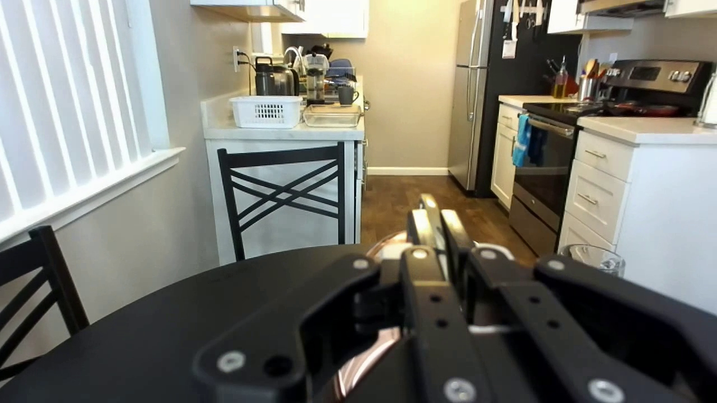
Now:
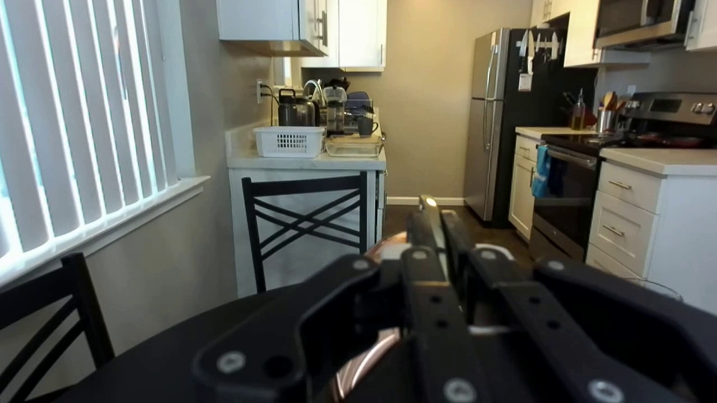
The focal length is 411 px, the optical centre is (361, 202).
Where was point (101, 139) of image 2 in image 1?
[66, 110]
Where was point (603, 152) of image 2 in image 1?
[580, 121]
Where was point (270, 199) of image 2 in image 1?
[248, 170]
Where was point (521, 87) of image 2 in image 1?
[505, 54]
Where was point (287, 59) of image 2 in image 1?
[265, 25]
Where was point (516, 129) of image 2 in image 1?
[499, 97]
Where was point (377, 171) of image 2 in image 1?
[356, 141]
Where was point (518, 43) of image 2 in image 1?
[503, 8]
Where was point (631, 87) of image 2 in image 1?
[613, 55]
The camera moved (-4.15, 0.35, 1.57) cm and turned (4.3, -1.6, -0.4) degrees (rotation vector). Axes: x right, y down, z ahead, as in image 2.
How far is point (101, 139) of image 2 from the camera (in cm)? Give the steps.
Same point in image 1: (66, 110)
Lens distortion: small
Without the rotation = (66, 110) rotated by (-4.3, 1.6, 0.4) degrees = (87, 141)
Shift in x = 87 - 101 = -14 px
Pixels from centre = 87 - 361 = -274 px
Depth = (focal length × move right - pixels from centre × move ahead) / shift = (411 × (-4.15) - (-274) × 1.57) / (-14) = (-1705.65 - (-430.18)) / (-14) = -1275.47 / (-14) = 91.1 cm
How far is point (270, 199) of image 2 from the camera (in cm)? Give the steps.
Same point in image 1: (248, 170)
Lens distortion: small
Without the rotation = (248, 170) rotated by (-4.3, 1.6, 0.4) degrees = (261, 200)
Shift in x = 261 - 270 = -9 px, too small to triangulate
Depth by eye ≈ 153.5 cm
